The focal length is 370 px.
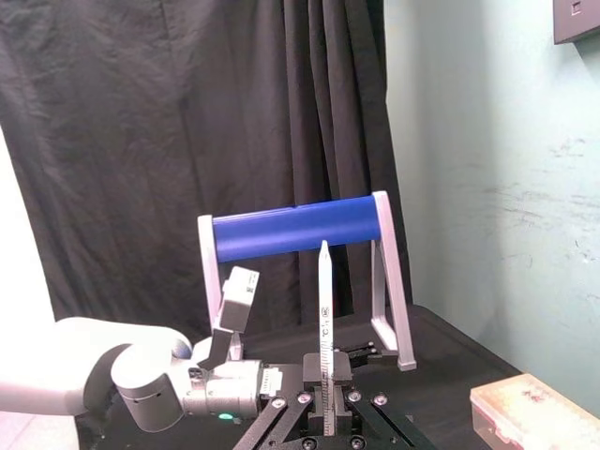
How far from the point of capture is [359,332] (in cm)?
72.0

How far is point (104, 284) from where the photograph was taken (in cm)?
137.3

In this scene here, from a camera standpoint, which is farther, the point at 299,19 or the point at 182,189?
the point at 182,189

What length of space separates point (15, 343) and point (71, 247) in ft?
3.735

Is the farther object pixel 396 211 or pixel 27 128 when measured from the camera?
pixel 27 128

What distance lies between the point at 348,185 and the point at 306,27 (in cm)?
46.5

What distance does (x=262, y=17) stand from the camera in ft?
3.639

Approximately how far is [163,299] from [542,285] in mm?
1178

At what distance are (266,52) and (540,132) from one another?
0.778m

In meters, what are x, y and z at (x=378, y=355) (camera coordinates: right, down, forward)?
(0.084, 0.141, 0.415)

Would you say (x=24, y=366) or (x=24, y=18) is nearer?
(x=24, y=366)

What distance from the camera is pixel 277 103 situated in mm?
1125

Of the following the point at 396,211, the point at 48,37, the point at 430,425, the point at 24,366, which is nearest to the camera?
the point at 24,366

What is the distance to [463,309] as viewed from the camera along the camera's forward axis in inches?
44.89

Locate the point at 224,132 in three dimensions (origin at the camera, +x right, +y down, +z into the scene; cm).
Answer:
(-25.9, -32.2, 120.8)

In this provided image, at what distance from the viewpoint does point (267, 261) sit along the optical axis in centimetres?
117.5

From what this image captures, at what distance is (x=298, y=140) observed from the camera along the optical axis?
3.463 ft

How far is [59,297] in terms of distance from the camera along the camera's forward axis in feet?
4.620

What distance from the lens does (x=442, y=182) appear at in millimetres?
1121

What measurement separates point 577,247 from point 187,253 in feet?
3.642

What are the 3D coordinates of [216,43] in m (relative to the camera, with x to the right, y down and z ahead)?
(-0.278, -0.595, 1.163)

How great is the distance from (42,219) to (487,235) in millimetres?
1515

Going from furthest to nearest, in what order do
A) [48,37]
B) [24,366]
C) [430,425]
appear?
[48,37] > [430,425] > [24,366]
